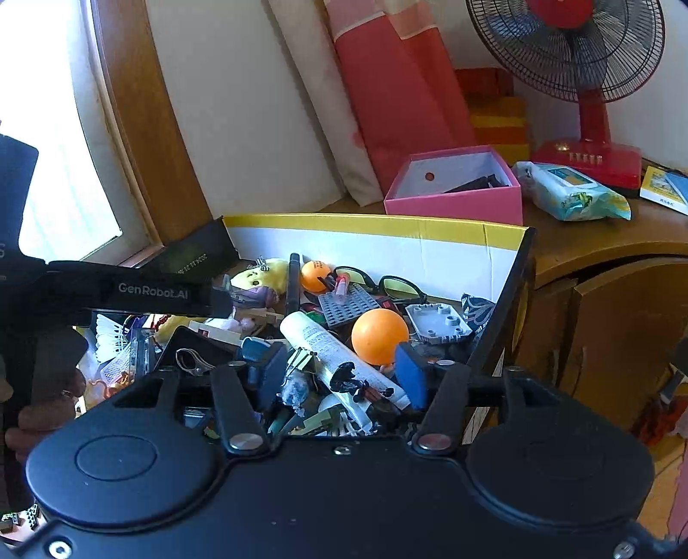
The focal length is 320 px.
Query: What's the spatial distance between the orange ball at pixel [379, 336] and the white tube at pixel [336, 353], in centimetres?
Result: Approximately 4 centimetres.
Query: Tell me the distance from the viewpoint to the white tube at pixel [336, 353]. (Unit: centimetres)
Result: Estimated at 22 centimetres.
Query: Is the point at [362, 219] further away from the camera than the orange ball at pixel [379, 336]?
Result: Yes.
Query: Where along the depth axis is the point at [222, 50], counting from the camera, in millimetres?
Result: Roughly 498 millimetres.
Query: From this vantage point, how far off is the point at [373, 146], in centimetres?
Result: Estimated at 62 centimetres.
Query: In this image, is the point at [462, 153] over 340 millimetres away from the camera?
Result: Yes.
